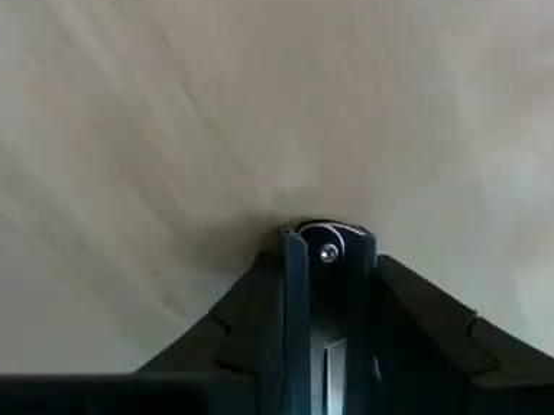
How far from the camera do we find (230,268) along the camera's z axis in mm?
107

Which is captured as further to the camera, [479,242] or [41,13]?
[479,242]

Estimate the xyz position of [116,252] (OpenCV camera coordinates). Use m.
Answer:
(-0.034, 0.010, 0.101)

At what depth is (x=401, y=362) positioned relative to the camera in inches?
3.01

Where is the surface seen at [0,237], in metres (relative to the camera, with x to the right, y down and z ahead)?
(-0.056, 0.006, 0.096)

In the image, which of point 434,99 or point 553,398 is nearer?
point 553,398

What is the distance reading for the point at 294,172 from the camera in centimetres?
9.8

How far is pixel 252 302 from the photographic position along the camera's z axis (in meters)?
0.076

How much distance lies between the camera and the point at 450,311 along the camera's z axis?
7.4cm

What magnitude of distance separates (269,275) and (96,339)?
5.0 centimetres

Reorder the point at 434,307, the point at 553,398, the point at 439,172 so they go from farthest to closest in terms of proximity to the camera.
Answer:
the point at 439,172
the point at 434,307
the point at 553,398

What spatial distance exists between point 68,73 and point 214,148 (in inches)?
1.16

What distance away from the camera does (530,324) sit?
0.424 ft

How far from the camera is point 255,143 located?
0.094 m

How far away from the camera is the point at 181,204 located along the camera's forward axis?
9.8cm

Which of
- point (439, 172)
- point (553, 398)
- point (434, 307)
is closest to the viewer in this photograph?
point (553, 398)

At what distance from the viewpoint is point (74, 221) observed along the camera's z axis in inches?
3.79

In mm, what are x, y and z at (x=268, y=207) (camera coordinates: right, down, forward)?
(-2, 0, 101)

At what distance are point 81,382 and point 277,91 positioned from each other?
6.7 cm

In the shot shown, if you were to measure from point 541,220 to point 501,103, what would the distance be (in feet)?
0.113

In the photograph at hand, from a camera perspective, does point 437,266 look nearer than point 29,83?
No

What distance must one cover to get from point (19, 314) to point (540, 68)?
0.124m
